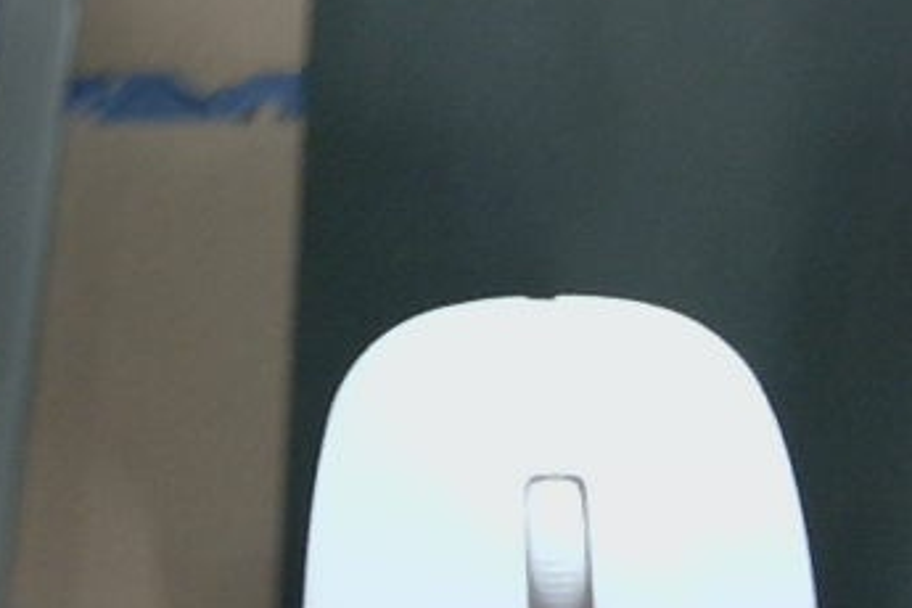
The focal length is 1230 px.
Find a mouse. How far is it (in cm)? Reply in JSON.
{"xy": [561, 561], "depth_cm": 13.6}
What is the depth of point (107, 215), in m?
0.235
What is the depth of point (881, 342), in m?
0.234
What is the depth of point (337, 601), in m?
0.133
